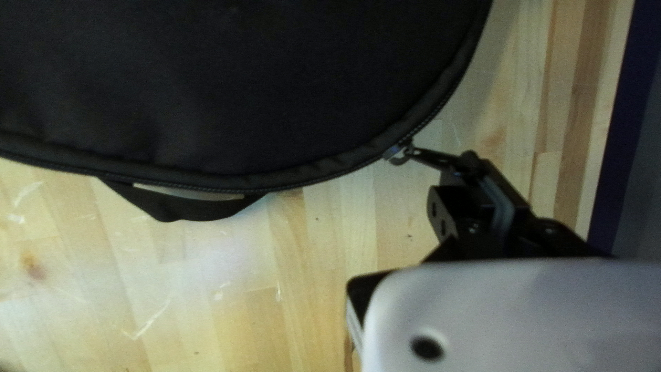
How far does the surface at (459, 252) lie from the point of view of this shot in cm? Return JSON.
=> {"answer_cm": 10.4}
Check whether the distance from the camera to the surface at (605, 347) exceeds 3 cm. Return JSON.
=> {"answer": true}
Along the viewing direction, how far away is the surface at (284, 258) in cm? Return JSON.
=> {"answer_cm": 28.8}
